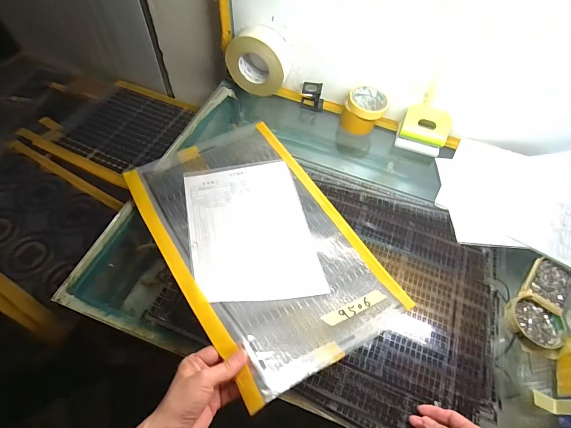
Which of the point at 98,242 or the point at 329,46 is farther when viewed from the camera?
the point at 329,46

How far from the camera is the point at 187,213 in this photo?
1.946ft

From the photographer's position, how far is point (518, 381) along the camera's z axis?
0.644m

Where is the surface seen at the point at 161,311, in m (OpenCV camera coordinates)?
(-0.198, 0.155, 0.502)

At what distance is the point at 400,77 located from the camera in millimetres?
734

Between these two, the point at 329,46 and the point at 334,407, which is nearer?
the point at 334,407

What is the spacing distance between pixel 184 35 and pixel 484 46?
89.0 cm

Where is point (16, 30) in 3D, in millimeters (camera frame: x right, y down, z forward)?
(-1080, -737, 1264)

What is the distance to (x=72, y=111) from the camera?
103.9cm

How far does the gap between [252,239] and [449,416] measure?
391 millimetres

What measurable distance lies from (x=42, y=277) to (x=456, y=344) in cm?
88.9

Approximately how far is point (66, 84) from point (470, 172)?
1.312 metres

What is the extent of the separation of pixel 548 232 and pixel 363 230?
0.384m

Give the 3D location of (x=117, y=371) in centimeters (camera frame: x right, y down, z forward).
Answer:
(-64.3, 60.5, 120.9)

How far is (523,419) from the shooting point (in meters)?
0.686

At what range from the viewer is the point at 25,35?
4.149 feet

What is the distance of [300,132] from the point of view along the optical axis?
868mm

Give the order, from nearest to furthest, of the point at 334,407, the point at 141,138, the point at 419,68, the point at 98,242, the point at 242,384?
the point at 242,384, the point at 334,407, the point at 98,242, the point at 419,68, the point at 141,138

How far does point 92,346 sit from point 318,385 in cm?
105.9

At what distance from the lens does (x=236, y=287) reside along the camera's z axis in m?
0.498

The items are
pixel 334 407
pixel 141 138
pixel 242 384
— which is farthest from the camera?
pixel 141 138

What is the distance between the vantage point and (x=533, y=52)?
34.35 inches
